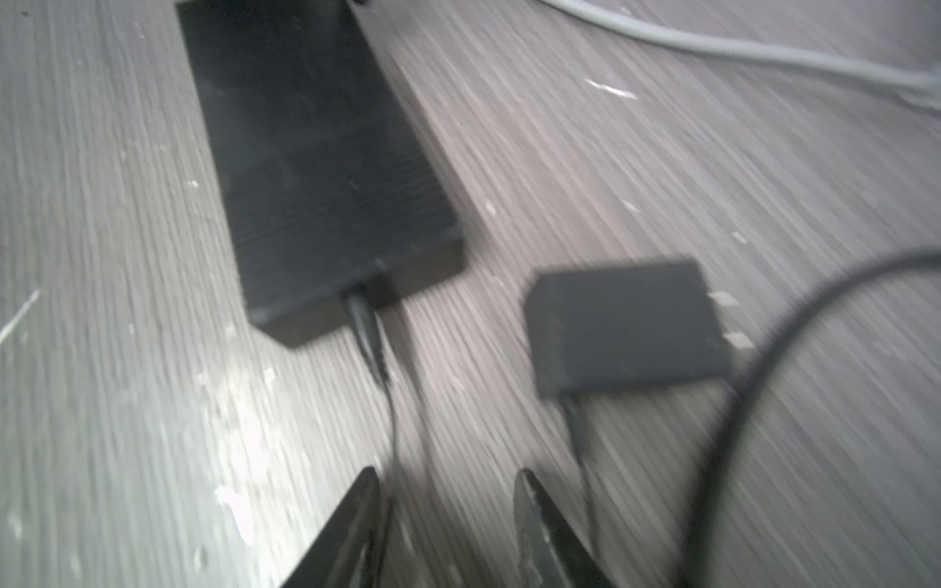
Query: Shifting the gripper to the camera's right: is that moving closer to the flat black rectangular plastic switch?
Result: no
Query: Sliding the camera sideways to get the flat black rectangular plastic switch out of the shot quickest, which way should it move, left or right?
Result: right
